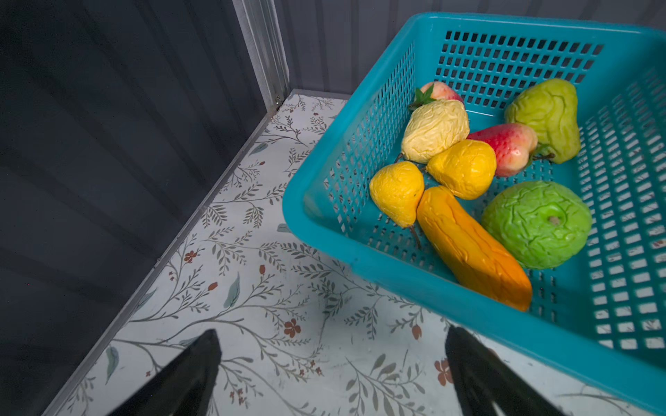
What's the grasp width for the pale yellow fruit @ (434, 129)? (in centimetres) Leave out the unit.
7.8
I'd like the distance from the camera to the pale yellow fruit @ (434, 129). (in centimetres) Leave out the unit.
25.0
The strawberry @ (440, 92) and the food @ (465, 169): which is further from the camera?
strawberry
